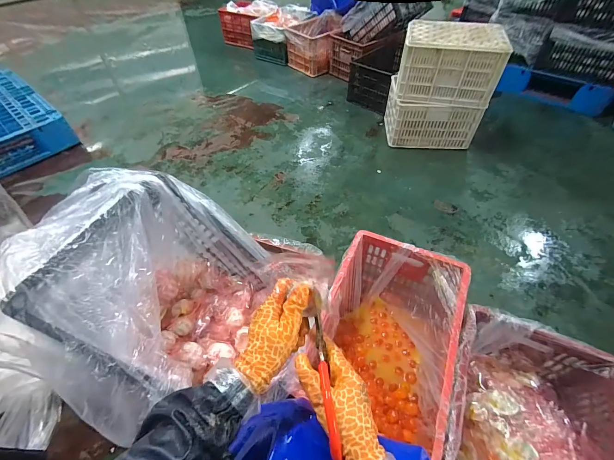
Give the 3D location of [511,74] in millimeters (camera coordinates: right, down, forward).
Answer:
(1145, -870, 1650)

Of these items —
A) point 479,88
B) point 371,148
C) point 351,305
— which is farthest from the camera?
point 371,148

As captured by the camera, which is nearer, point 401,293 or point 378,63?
point 401,293

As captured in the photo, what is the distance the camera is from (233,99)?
72.78 inches

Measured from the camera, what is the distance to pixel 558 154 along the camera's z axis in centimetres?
137.1

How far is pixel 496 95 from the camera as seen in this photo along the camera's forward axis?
175.6 cm

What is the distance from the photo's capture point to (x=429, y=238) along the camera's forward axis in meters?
1.141

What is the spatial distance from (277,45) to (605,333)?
2.259 metres

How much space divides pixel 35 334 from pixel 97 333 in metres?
0.067

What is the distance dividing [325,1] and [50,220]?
2.174m

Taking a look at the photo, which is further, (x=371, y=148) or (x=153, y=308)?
(x=371, y=148)

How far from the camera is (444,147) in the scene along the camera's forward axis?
141.4cm

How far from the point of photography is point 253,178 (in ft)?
4.538

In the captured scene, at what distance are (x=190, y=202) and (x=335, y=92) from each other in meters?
1.686

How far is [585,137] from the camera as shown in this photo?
1.264m

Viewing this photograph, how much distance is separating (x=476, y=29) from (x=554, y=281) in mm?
1003

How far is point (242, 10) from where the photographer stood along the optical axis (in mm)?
2184

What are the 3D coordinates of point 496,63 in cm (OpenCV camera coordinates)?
(70.2, -61.6, 109.1)

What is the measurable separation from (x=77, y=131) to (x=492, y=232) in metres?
2.124

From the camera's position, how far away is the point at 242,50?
2335 millimetres

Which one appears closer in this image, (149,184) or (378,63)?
(149,184)

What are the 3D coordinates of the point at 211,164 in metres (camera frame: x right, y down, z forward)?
(-0.475, -0.324, 1.459)

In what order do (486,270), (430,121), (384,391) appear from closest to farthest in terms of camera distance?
1. (384,391)
2. (486,270)
3. (430,121)
